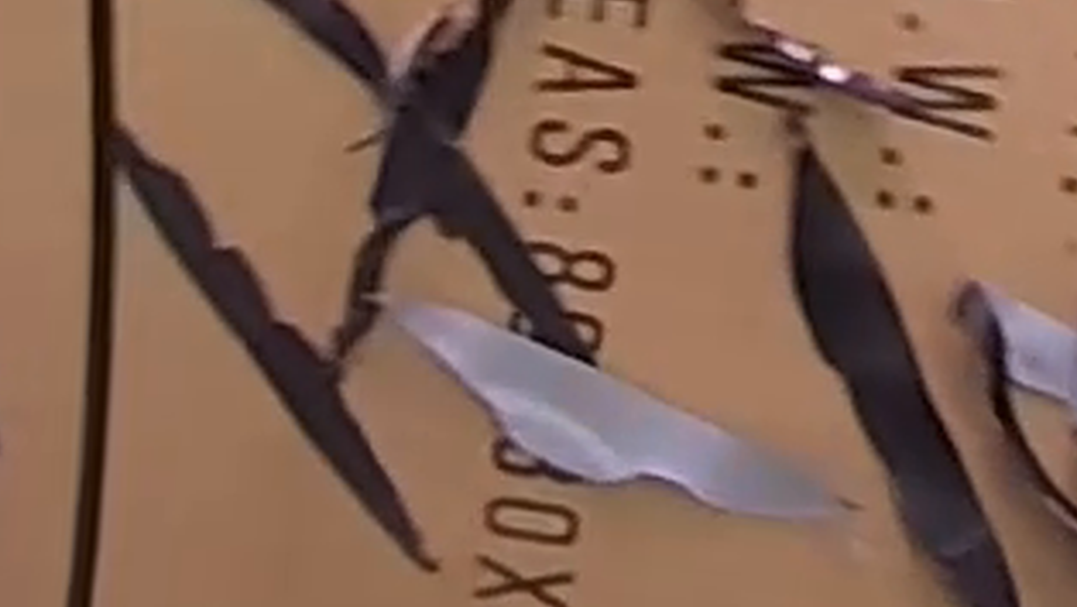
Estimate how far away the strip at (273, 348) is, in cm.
38.6
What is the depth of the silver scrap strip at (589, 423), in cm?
37.8
